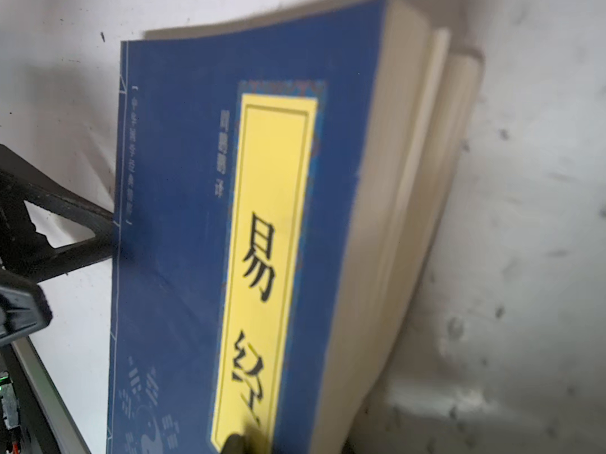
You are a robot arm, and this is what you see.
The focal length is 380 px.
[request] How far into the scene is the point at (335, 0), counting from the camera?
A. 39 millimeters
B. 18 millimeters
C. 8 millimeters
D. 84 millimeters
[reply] D. 84 millimeters
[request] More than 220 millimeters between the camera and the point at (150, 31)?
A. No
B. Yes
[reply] A. No
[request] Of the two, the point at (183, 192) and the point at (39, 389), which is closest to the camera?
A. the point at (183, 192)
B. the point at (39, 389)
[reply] A. the point at (183, 192)
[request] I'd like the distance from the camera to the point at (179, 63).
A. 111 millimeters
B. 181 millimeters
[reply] A. 111 millimeters
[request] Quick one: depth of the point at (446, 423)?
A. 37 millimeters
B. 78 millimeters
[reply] B. 78 millimeters
